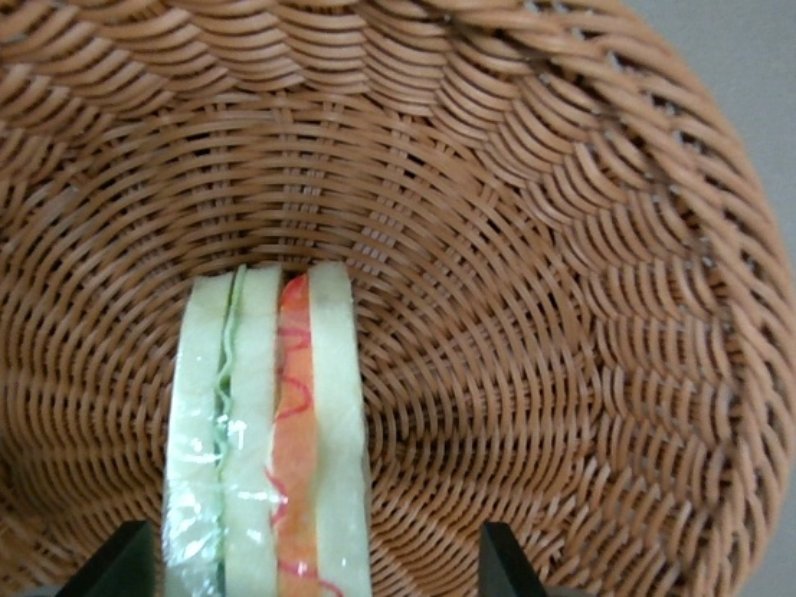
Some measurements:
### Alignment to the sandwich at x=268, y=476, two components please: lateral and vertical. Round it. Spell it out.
Left: one centimetre, then up: three centimetres.

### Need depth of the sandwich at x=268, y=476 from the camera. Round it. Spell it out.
Fourteen centimetres.

